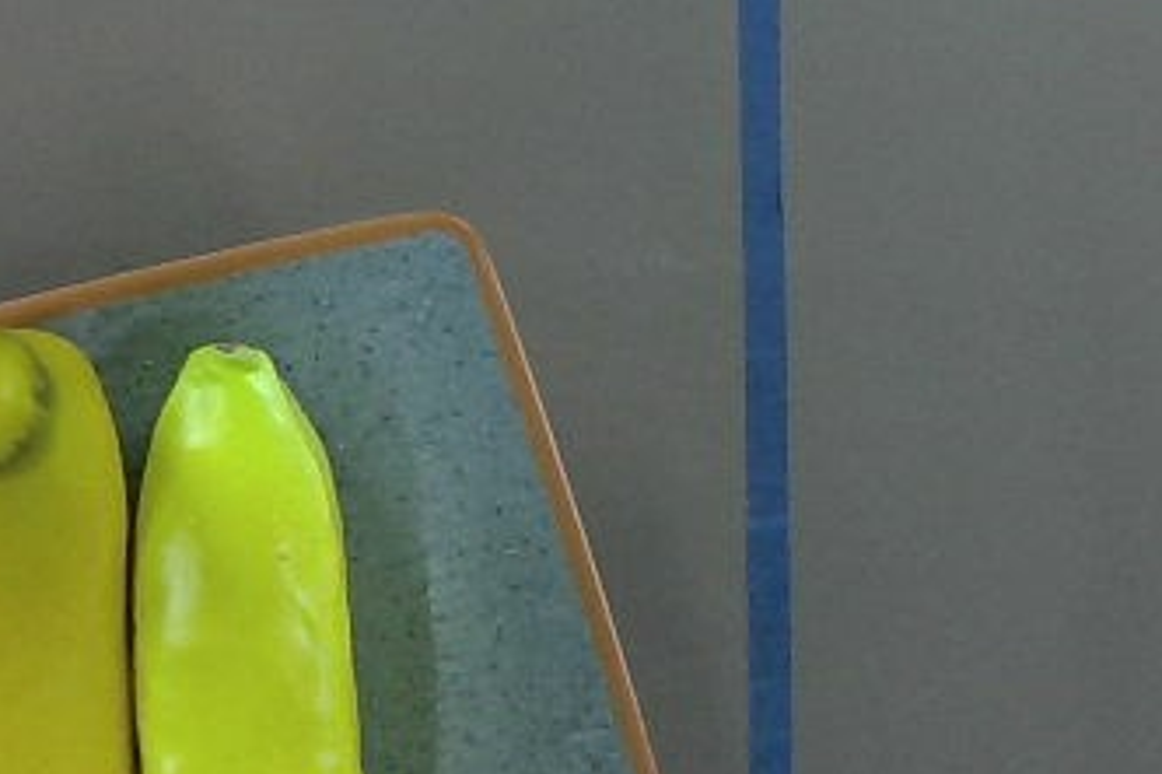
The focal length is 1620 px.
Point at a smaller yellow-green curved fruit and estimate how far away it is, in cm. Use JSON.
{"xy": [250, 737], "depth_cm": 25.5}
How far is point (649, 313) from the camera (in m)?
0.357
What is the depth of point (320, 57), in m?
0.344
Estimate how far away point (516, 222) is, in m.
0.351
